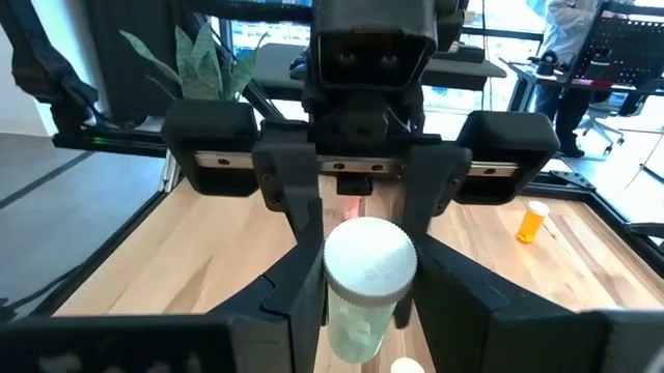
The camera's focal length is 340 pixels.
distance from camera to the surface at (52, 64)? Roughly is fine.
0.5 m
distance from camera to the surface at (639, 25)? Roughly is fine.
1.7 m
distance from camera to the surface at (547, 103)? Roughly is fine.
2.4 m
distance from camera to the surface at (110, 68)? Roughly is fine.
2.4 m
